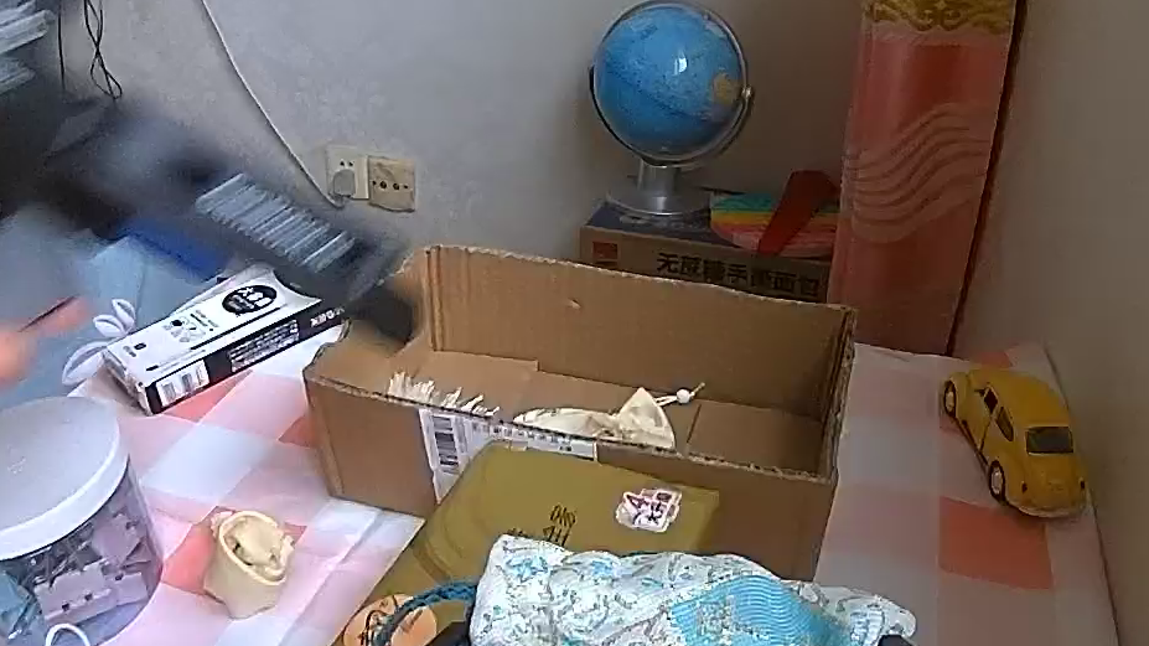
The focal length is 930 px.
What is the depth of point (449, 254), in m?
0.479
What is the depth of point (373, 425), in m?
0.377
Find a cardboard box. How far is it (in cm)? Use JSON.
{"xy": [515, 330], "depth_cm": 49.1}
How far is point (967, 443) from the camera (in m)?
0.487
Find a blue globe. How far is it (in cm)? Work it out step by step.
Location: (673, 96)
Endpoints: (592, 94), (745, 69)
Apparent size = sqrt((745 - 592)^2 + (94 - 69)^2) = 155 px
Actual size ≈ 19.8 cm
Depth = focal length * actual size / apparent size = 930 * 19.8 / 155 = 118.8 cm
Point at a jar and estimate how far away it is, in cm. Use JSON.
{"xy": [32, 504], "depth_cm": 29.0}
